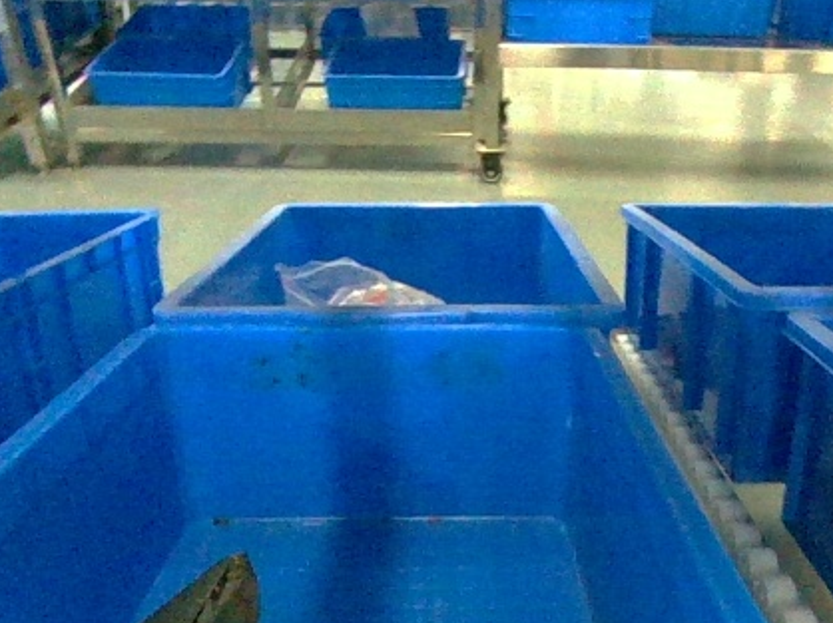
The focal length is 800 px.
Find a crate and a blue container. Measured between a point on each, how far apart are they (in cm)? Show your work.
Crate: pixel (718, 275), depth ≈ 64.7 cm
Blue container: pixel (501, 261), depth ≈ 97.2 cm
Difference in the image plane ≈ 18.5 cm
Depth difference = 97.2 − 64.7 = 32.5 cm
Distance = √(difference in the image plane² + depth difference²) = √(18.5² + 32.5²) = 37.4 cm
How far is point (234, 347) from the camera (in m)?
0.563
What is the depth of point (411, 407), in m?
0.585
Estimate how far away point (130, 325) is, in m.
0.884
